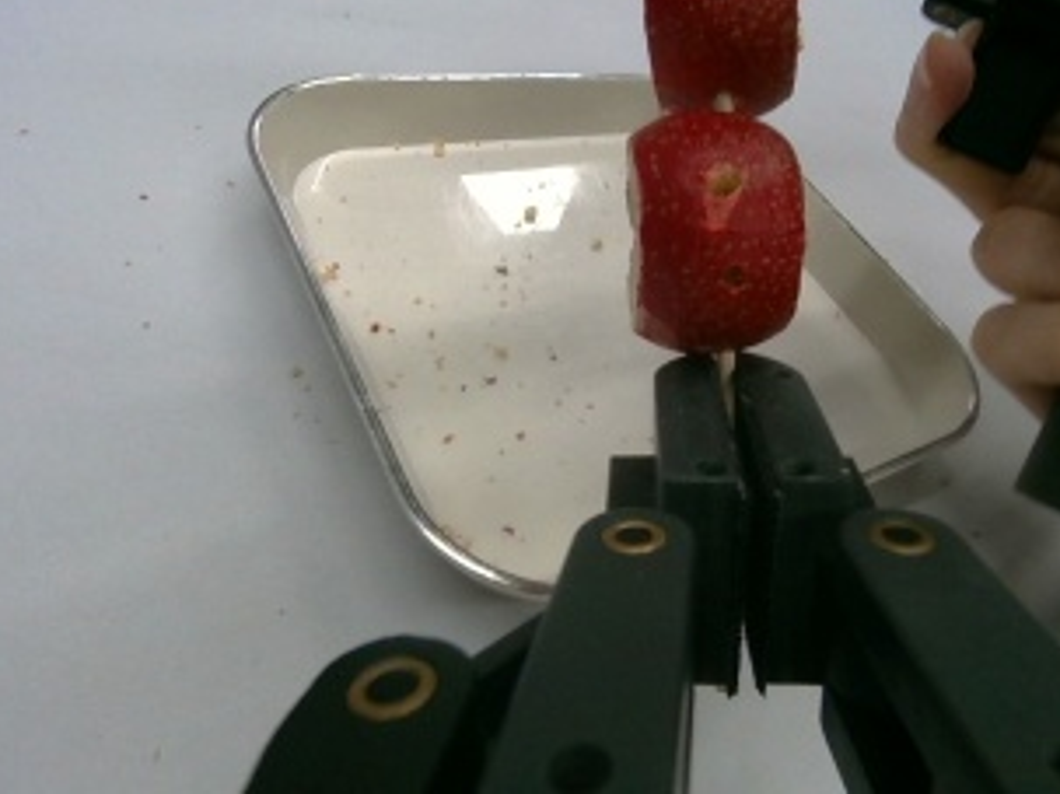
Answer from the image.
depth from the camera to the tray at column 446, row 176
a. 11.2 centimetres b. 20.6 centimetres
b.
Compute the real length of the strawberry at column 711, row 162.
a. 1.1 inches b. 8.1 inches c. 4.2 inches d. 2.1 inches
a.
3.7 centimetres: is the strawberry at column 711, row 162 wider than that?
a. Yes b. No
b.
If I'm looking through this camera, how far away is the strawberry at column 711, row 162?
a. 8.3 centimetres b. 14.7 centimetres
a.
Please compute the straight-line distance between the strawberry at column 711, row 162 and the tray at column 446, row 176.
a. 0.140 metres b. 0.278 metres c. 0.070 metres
a.
